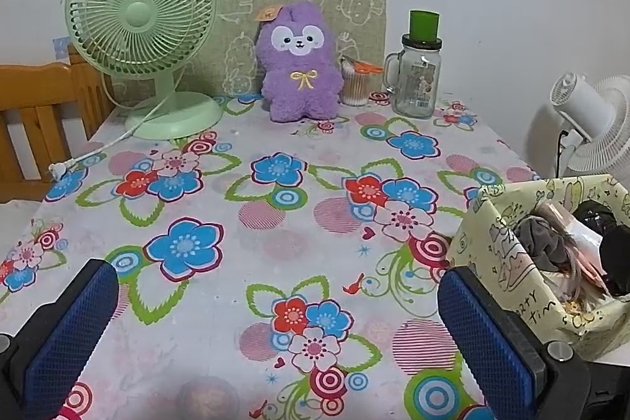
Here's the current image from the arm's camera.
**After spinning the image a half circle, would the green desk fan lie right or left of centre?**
right

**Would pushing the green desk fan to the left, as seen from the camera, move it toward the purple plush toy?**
no

